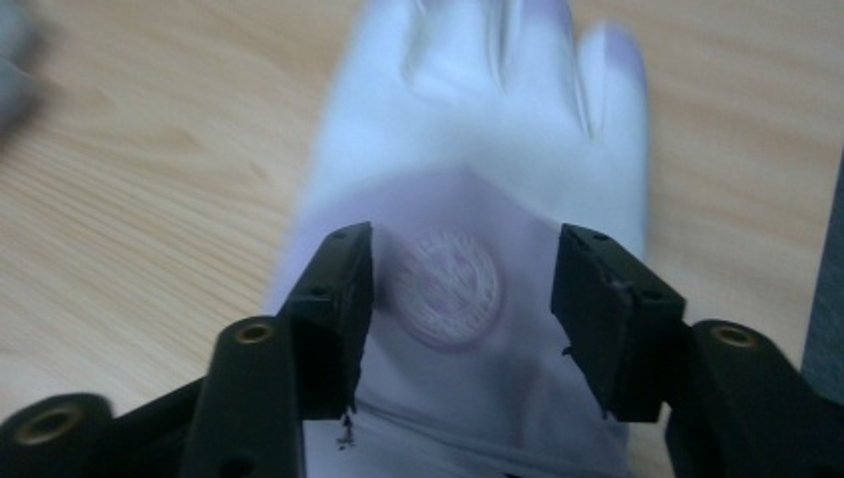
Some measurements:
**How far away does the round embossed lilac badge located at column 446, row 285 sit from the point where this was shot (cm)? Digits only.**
9.2

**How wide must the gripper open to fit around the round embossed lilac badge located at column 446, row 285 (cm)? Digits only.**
2.3

